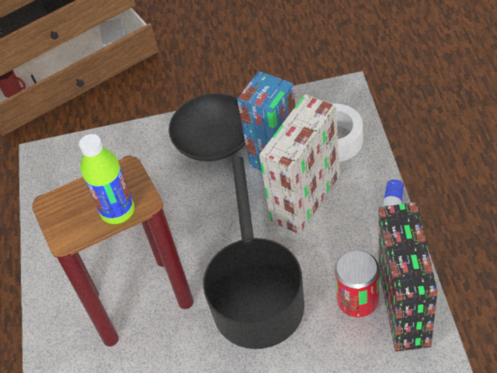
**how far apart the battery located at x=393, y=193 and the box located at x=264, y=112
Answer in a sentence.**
Between the battery located at x=393, y=193 and the box located at x=264, y=112, the distance is 0.29 meters.

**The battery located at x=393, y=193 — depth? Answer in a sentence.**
The battery located at x=393, y=193 lies at roughly 1.63 meters from the camera.

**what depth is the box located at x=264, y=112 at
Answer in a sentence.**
The camera sees the box located at x=264, y=112 at a depth of 1.57 meters.

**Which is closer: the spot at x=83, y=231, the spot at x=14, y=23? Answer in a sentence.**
Of the spot at x=83, y=231 and the spot at x=14, y=23, nearest the camera position is the spot at x=83, y=231.

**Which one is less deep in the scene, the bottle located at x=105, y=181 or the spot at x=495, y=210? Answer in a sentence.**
From the camera's viewpoint, the closer of the bottle located at x=105, y=181 and the spot at x=495, y=210 is the bottle located at x=105, y=181.

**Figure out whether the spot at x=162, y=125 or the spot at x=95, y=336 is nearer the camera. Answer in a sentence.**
Looking at the spot at x=95, y=336 and the spot at x=162, y=125, what sits nearer the lens is the spot at x=95, y=336.

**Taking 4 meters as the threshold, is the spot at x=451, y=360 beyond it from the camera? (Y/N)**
N

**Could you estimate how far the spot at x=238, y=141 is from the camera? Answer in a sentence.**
The z-distance from the camera to the spot at x=238, y=141 is 1.78 meters.

